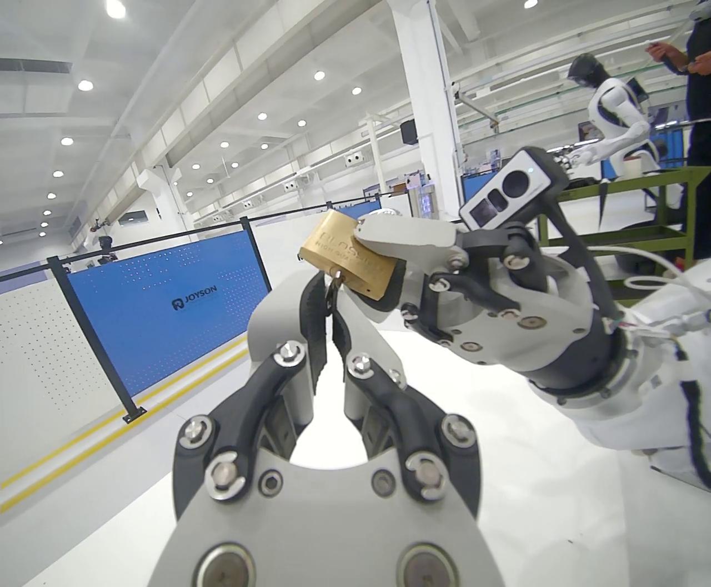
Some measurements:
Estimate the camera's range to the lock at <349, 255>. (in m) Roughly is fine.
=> 0.13 meters
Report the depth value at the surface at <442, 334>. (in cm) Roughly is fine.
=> 15 centimeters
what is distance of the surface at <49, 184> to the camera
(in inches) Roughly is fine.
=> 219 inches
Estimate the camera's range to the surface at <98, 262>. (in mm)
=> 1722 millimeters
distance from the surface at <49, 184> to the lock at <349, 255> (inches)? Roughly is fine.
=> 353 inches
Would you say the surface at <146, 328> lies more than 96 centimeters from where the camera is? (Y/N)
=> Y
